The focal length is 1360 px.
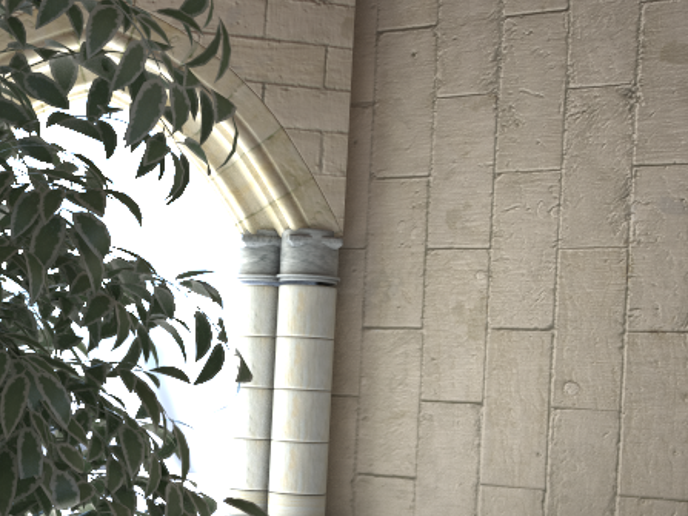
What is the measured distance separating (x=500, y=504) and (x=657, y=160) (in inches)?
61.8

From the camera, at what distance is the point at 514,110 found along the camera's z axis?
6.04m

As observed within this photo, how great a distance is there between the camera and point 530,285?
232 inches

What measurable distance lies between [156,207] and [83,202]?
656 cm

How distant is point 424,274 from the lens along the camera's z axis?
6.16 meters

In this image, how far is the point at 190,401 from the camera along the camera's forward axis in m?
7.77

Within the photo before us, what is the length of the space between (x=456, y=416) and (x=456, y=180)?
1.04 metres

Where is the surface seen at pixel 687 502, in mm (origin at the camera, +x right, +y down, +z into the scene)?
(1379, 980, 5426)

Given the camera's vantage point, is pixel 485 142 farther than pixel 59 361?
Yes

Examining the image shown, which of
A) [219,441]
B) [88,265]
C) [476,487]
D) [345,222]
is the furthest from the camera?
[219,441]

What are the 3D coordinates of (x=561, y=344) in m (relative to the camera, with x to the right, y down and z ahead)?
(0.92, 0.37, 5.79)

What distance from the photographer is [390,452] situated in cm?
613

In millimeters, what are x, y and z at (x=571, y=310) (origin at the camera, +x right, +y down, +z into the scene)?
(958, 223, 5784)

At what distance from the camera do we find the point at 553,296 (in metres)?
5.83

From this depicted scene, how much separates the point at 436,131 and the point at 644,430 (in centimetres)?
164

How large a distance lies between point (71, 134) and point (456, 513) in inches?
129

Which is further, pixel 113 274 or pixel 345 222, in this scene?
pixel 345 222

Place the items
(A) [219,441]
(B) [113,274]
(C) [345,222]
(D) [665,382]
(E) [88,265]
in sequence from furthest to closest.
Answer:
(A) [219,441]
(C) [345,222]
(D) [665,382]
(B) [113,274]
(E) [88,265]

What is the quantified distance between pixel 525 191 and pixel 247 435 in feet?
5.34

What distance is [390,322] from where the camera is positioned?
6.22m

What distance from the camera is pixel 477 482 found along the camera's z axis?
5895 millimetres

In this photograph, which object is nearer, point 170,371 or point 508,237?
point 170,371

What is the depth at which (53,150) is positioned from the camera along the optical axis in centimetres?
178
